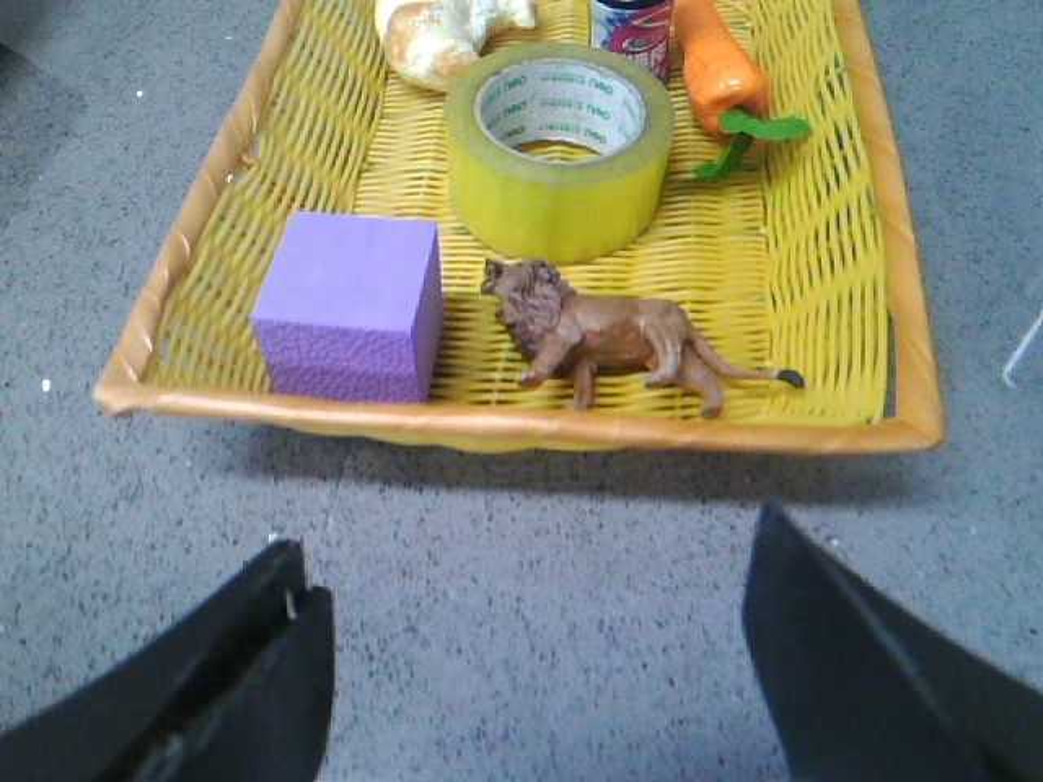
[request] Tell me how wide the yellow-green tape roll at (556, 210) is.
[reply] Approx. 101 mm
